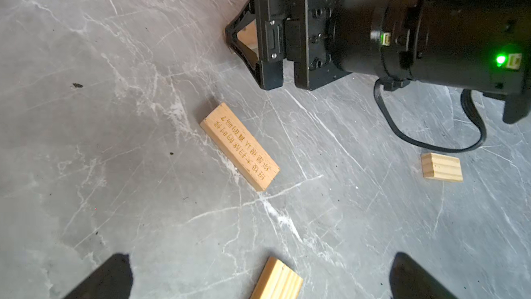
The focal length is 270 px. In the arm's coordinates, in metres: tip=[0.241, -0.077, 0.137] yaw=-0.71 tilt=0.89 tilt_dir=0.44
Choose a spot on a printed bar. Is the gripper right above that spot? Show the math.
Printed bar: at (239, 147)
Going straight down, the gripper lands at: (181, 239)
Error right in the image ≈ 0.040 m
Error up in the image ≈ 0.066 m
Image right, in the arm's axes = (cos(yaw), sin(yaw)) = (cos(-0.71), sin(-0.71)) = (0.758, -0.652)
Image up, in the arm's axes = (-sin(yaw), cos(yaw)) = (0.652, 0.758)
Move = error right × image right + error up × image up = 0.040 × (0.758, -0.652) + 0.066 × (0.652, 0.758) = (0.073, 0.024) m
Goal = tip + move = (0.241, -0.077) + (0.073, 0.024) = (0.314, -0.053) m
Length of the move = √(0.073² + 0.024²) = 0.077 m
Lined up (within 0.02 m)? 0.077 ≥ 0.02, so no
